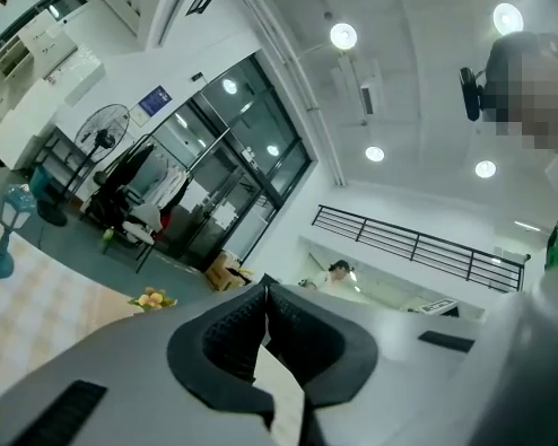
Does the camera see the spot at pixel column 158, row 260 at a greater distance than the spot at pixel column 272, row 95? (Y/N)
N

Does the camera see the spot at pixel column 246, row 235 at a greater distance than the spot at pixel column 155, row 293? (Y/N)
Y

Does the camera see the spot at pixel column 331, row 217 at a greater distance than the spot at pixel column 110, row 202? (Y/N)
Y

Estimate the distance between the camera and the spot at pixel column 111, row 265. No need to be exact. Say it as you would aloud.
One hundred forty-one centimetres

Please estimate how far the spot at pixel column 111, row 265 lies from the spot at pixel column 155, row 293. No need to be exact. Say it as you would aloud.
One hundred ninety-two centimetres

Taking depth into account, what's the distance between the spot at pixel column 246, row 235 and the spot at pixel column 272, row 95? No need to be exact. Say it as you would aloud.
Three hundred eighty-three centimetres

